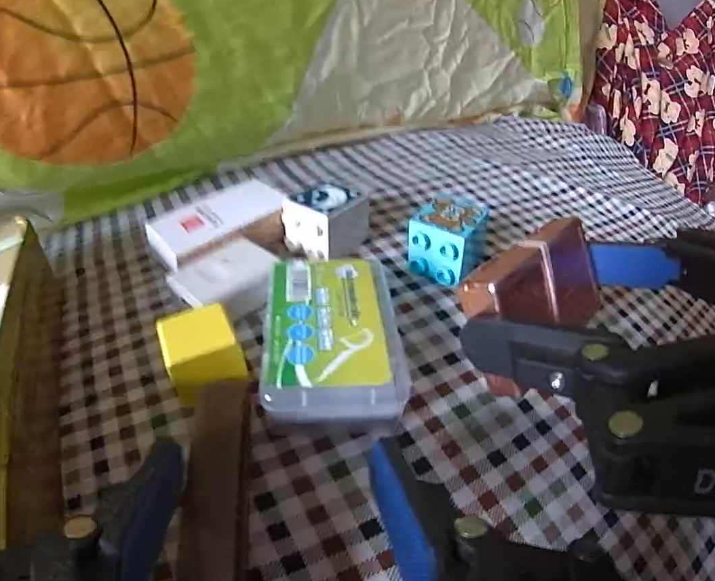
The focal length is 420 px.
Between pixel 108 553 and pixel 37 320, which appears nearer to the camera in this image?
pixel 108 553

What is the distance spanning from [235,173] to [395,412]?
0.813 ft

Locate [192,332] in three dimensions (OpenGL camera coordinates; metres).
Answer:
(-0.061, -0.015, -0.144)

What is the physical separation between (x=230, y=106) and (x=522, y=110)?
1.244 ft

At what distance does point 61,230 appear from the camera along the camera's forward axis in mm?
251

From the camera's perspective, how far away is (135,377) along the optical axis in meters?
0.16

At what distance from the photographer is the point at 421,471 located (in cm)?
13.7

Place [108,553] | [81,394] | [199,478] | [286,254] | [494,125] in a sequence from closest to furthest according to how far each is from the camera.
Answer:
[108,553]
[199,478]
[81,394]
[286,254]
[494,125]

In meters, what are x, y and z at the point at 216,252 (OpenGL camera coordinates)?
(-0.069, 0.020, -0.197)

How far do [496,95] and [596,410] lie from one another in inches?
17.63

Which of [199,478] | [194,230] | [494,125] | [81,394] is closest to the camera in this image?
[199,478]

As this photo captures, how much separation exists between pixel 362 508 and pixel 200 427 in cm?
6.0

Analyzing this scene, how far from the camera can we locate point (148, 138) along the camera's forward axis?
0.23m

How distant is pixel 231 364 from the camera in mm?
146

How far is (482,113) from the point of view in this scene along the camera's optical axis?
430 millimetres

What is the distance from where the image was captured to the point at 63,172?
0.677ft

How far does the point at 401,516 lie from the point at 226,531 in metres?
0.05

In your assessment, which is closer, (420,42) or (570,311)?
(570,311)

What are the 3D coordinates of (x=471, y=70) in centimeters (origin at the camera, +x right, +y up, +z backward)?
(13.0, 23.1, -38.5)

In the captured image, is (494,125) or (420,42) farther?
(494,125)

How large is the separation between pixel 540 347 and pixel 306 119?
0.886 feet

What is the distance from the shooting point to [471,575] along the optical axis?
6.0 centimetres

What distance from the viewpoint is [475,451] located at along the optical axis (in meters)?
0.14
